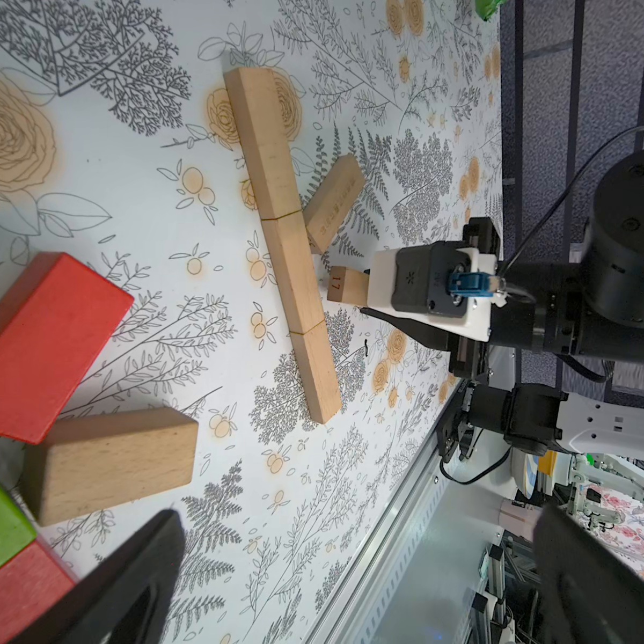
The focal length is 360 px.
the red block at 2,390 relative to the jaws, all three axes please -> left 11.5 centimeters, up 1.5 centimeters, forward 3.4 centimeters
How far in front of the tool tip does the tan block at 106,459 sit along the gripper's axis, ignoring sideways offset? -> 4.4 centimeters
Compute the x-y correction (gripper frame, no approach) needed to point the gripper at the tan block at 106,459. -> left 10.0 centimeters, down 2.5 centimeters
